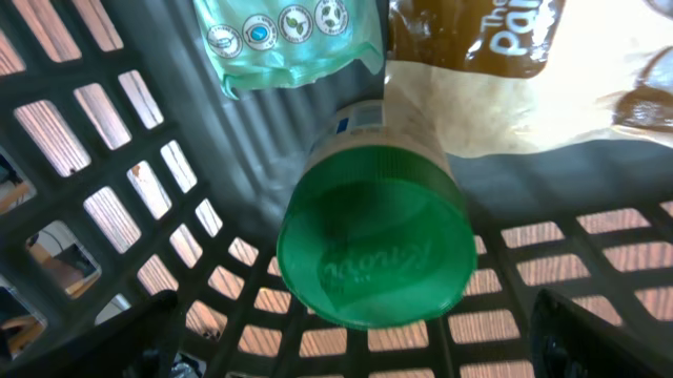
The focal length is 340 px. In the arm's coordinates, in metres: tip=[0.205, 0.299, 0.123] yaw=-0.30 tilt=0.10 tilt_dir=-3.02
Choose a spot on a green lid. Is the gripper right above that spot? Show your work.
Green lid: pixel (376, 252)
Spot straight below the gripper: (340, 261)
Error right in the picture ≈ 0.012 m
Error up in the picture ≈ 0.005 m
Picture right, in the arm's axes = (cos(yaw), sin(yaw)) = (cos(-0.30), sin(-0.30)) = (0.955, -0.296)
Picture up, in the arm's axes = (-sin(yaw), cos(yaw)) = (0.296, 0.955)
Move = error right × picture right + error up × picture up = 0.012 × (0.955, -0.296) + 0.005 × (0.296, 0.955) = (0.013, 0.001) m
New position = tip + move = (0.205, 0.299) + (0.013, 0.001) = (0.218, 0.300) m
Distance to move = √(0.013² + 0.001²) = 0.013 m
Lined up (within 0.02 m)? 0.013 < 0.02, so yes
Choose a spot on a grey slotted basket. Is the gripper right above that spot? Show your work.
Grey slotted basket: pixel (596, 256)
Spot straight below the gripper: (340, 261)
Error right in the picture ≈ 0.113 m
Error up in the picture ≈ -0.023 m
Picture right, in the arm's axes = (cos(yaw), sin(yaw)) = (cos(-0.30), sin(-0.30)) = (0.955, -0.296)
Picture up, in the arm's axes = (-sin(yaw), cos(yaw)) = (0.296, 0.955)
Move = error right × picture right + error up × picture up = 0.113 × (0.955, -0.296) + (-0.023) × (0.296, 0.955) = (0.101, -0.055) m
New position = tip + move = (0.205, 0.299) + (0.101, -0.055) = (0.306, 0.244) m
Distance to move = √(0.101² + (-0.055)²) = 0.115 m
Lined up (within 0.02 m)? 0.115 ≥ 0.02, so no
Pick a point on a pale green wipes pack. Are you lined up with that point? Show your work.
Pale green wipes pack: pixel (281, 42)
Spot straight below the gripper: (340, 261)
Error right in the picture ≈ -0.031 m
Error up in the picture ≈ 0.062 m
Picture right, in the arm's axes = (cos(yaw), sin(yaw)) = (cos(-0.30), sin(-0.30)) = (0.955, -0.296)
Picture up, in the arm's axes = (-sin(yaw), cos(yaw)) = (0.296, 0.955)
Move = error right × picture right + error up × picture up = -0.031 × (0.955, -0.296) + 0.062 × (0.296, 0.955) = (-0.011, 0.068) m
New position = tip + move = (0.205, 0.299) + (-0.011, 0.068) = (0.194, 0.367) m
Distance to move = √((-0.011)² + 0.068²) = 0.069 m
Lined up (within 0.02 m)? 0.069 ≥ 0.02, so no
